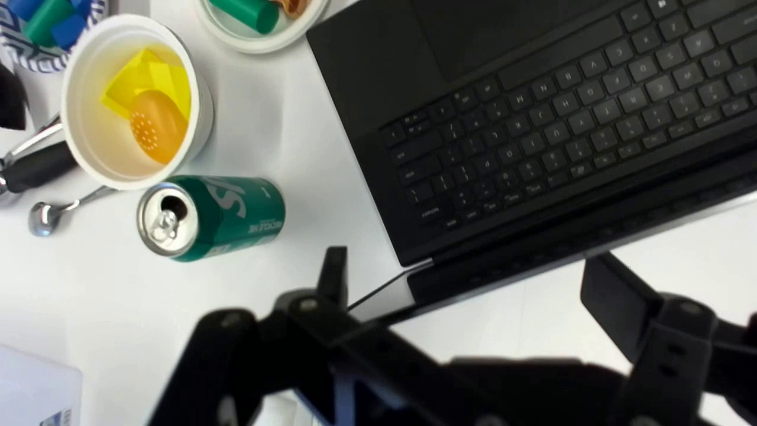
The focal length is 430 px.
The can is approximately 2.4 in in width.
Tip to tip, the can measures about 4.9 in.
